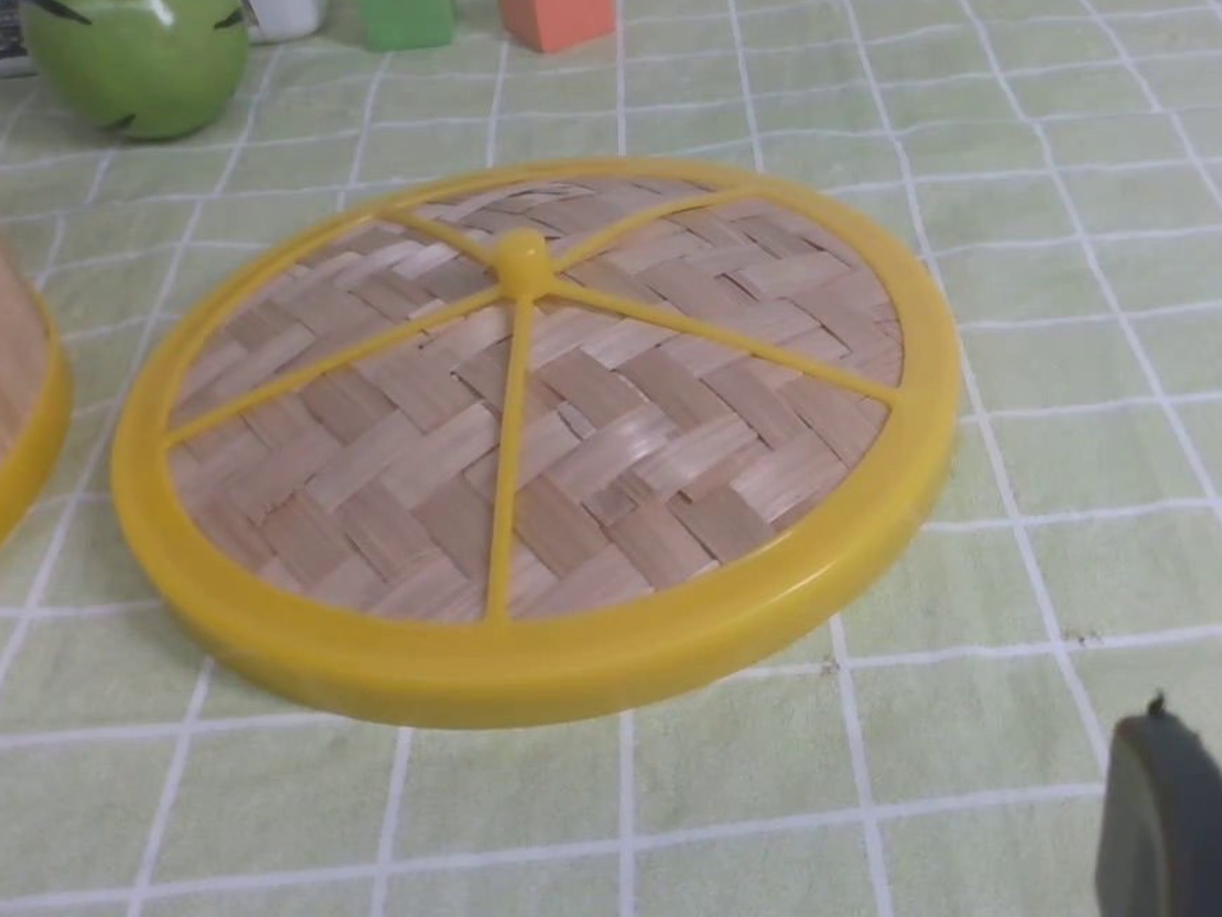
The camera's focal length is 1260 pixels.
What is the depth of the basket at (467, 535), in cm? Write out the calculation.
True size ≈ 21.3 cm
Edge pixels: (114, 498), (955, 390)
Size in pixels = √((955 - 114)² + (498 - 390)²) = 848 px
Distance from the camera = focal length · true size / size in pixels = 1260 · 21.3 / 848 = 31.6 cm
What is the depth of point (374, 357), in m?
0.341
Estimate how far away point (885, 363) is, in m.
0.329
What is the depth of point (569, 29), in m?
0.526
